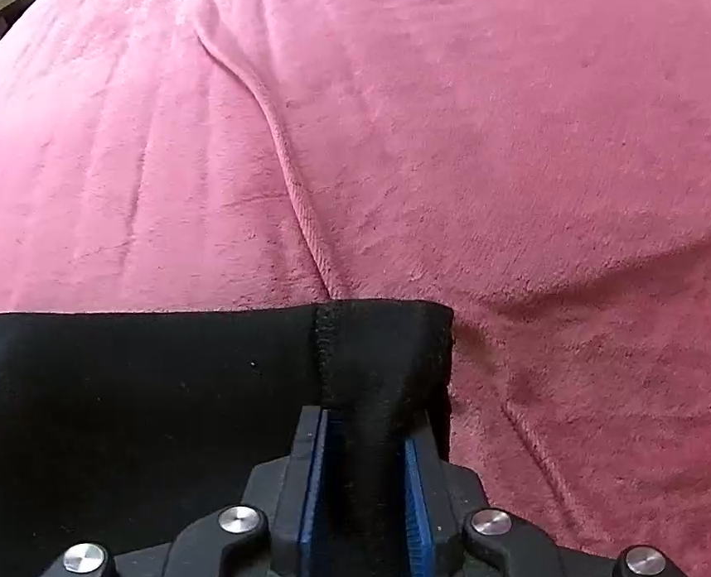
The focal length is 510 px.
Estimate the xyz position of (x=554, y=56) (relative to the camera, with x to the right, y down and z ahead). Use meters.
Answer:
(0.135, -0.157, 0.301)

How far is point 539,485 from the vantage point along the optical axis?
167 millimetres

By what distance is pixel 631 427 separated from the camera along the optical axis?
0.17 m

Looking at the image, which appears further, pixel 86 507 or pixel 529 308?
pixel 529 308

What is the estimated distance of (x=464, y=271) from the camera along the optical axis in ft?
0.73

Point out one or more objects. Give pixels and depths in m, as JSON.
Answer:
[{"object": "bed", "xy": [529, 83], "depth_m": 0.289}, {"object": "pants", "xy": [114, 397], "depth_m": 0.149}]

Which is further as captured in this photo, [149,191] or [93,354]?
[149,191]

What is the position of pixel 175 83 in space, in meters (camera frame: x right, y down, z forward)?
(-0.147, -0.167, 0.374)

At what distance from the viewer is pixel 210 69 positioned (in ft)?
1.23

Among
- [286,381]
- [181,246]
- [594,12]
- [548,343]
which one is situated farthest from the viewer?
[594,12]

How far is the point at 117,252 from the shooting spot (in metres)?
0.27

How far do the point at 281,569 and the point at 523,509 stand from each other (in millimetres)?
122

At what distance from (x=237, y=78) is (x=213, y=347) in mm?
276

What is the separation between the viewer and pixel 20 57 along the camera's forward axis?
0.57 metres

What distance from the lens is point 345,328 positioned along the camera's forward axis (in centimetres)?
13.5

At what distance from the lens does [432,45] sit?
1.085ft

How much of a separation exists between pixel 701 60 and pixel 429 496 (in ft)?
1.21

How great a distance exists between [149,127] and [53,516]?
11.14 inches
